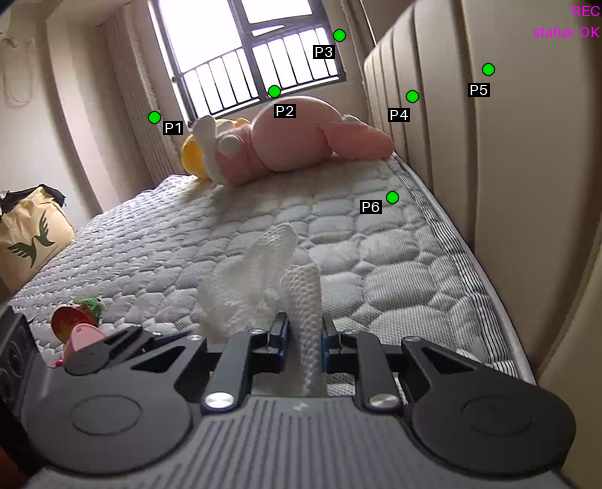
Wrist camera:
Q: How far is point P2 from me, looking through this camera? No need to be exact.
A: Maybe 6 feet.
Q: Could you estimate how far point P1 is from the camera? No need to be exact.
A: 6 feet.
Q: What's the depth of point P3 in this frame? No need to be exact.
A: Maybe 5 feet.
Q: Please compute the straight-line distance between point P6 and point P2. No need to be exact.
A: Approximately 6 feet.
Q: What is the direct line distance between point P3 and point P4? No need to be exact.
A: 5 feet or so.
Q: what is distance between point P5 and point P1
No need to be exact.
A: My estimate is 8 feet.
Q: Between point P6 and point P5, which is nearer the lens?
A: Should be point P5.
